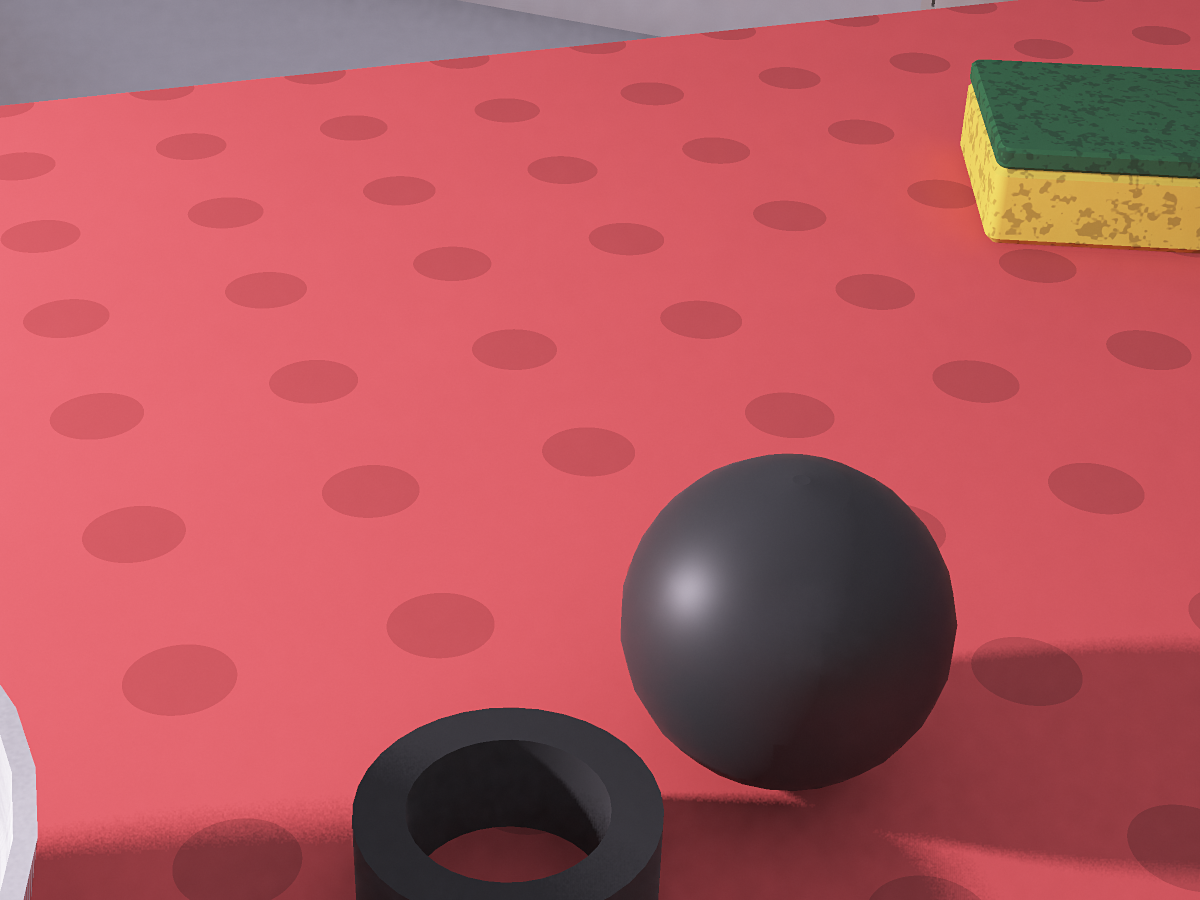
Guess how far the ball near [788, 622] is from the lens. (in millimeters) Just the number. 285
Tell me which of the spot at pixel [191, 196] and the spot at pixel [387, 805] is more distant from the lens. spot at pixel [191, 196]
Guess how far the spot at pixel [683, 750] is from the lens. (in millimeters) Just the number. 306
